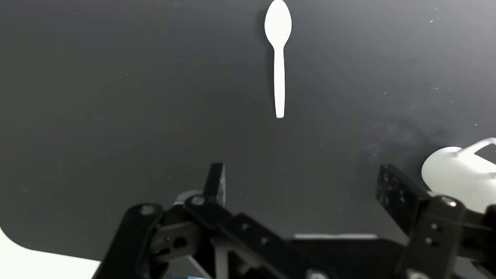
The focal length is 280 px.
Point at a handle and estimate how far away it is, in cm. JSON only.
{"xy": [279, 86], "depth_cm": 37.9}
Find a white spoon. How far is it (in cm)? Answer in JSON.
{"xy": [278, 18], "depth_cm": 34.1}
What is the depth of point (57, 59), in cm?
37.6
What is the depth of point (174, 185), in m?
0.45
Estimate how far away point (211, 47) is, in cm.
36.4
